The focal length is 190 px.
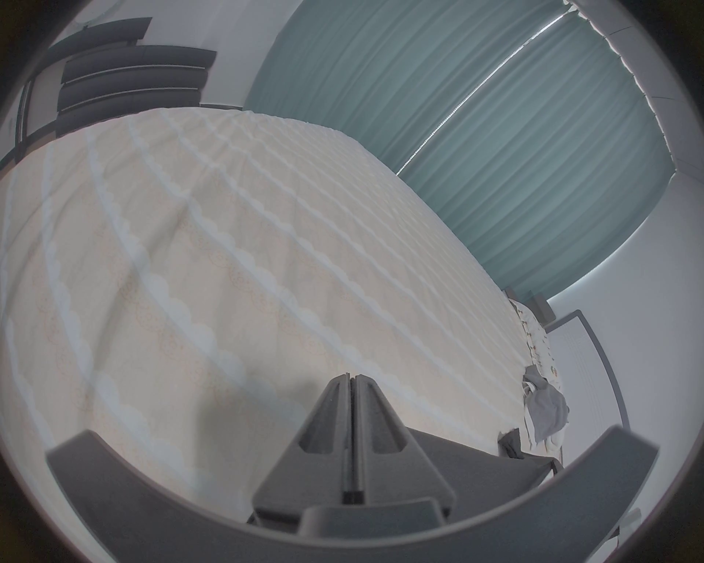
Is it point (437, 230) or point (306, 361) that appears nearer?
point (306, 361)

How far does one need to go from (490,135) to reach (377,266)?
4.699 feet

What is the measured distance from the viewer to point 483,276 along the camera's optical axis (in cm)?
87.6

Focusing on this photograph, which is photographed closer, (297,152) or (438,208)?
(297,152)

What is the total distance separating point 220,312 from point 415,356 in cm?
23.0

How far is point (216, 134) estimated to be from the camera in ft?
0.82

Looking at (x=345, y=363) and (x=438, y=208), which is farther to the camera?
(x=438, y=208)

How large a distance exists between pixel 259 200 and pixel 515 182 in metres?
1.59

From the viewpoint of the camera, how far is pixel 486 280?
0.85 m

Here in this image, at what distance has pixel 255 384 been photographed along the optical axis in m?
0.12

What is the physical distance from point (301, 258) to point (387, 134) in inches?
56.45

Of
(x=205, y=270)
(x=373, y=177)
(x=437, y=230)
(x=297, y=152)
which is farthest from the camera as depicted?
(x=437, y=230)

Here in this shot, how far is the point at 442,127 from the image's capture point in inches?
39.00

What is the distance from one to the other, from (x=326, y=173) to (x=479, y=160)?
1.26m

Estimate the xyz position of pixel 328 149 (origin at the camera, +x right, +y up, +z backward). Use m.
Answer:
(-0.072, 0.423, -0.533)

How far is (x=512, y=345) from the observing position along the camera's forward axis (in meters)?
0.58

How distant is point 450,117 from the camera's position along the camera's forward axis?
3.060 ft

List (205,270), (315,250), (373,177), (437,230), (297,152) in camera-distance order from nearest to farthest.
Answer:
(205,270)
(315,250)
(297,152)
(373,177)
(437,230)

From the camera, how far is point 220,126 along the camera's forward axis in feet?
0.89

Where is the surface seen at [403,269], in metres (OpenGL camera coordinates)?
(0.096, 0.022, -0.343)

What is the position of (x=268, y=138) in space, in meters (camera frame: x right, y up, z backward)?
(-0.190, 0.332, -0.354)

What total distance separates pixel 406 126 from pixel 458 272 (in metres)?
1.18

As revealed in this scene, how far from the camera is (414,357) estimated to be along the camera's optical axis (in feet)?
0.77
